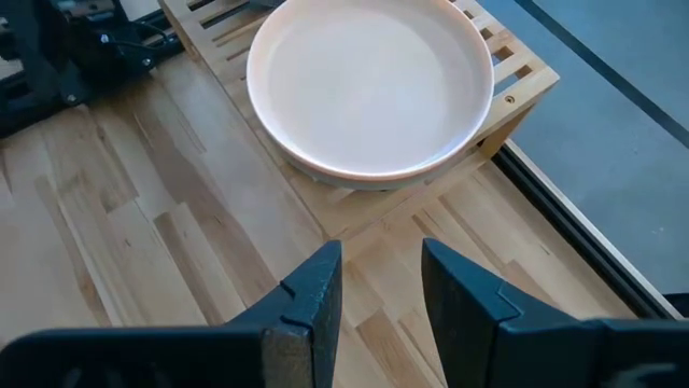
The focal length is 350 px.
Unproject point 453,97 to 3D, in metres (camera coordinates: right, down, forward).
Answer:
(0.081, -0.076, 0.275)

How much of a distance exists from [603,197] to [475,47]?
4.645 feet

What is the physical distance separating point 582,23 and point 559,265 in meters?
1.80

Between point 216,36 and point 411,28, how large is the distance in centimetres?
18.1

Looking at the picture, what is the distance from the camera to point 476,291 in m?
0.07

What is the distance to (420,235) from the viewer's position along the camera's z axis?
17.06 inches

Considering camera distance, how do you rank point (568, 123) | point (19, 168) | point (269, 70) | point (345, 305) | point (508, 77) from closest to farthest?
point (269, 70) < point (508, 77) < point (345, 305) < point (19, 168) < point (568, 123)

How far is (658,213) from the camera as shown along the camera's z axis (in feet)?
4.41

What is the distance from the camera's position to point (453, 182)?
1.498ft

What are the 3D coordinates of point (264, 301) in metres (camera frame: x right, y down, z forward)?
(-0.016, 0.020, 0.066)

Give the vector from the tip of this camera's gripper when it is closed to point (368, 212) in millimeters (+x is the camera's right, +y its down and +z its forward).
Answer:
(3, -4, 158)

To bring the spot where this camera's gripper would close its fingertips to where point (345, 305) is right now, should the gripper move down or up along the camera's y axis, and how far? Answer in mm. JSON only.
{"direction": "down", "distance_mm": 110}

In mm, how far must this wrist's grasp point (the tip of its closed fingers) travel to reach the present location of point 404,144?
162

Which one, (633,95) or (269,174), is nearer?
(269,174)

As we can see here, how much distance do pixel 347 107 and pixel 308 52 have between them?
0.06 m

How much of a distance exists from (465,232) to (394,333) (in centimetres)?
15.1

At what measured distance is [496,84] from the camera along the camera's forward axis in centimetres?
32.7

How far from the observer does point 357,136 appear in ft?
0.86

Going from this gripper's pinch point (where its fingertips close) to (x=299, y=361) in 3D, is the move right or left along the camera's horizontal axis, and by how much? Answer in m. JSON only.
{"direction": "left", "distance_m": 0.018}

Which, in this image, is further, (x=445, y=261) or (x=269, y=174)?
(x=269, y=174)

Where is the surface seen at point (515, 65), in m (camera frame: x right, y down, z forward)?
(0.151, -0.118, 0.318)

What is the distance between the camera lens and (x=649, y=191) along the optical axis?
1.38 metres

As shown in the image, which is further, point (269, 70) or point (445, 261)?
point (269, 70)

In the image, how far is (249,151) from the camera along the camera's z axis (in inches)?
18.56

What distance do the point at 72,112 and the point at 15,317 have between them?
27.3 centimetres

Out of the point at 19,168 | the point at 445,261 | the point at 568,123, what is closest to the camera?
the point at 445,261

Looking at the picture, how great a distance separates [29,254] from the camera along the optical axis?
0.42 metres
